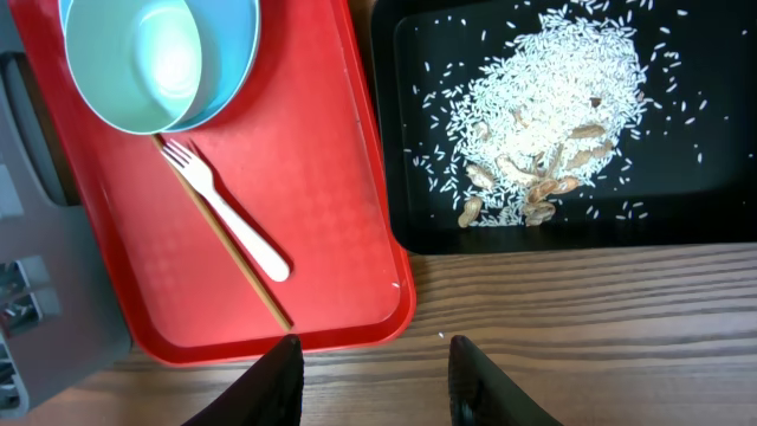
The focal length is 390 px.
By how much, and which way, is the black tray at x=698, y=195 off to the side of the gripper? Answer in inches.
8.9 right

how far is the black tray at x=698, y=195 in front of gripper along the direction its pointing
Answer in inches.
7.0

I need the approach-axis distance from the fingertips to the chopstick at x=240, y=260. Answer in inches.
9.1

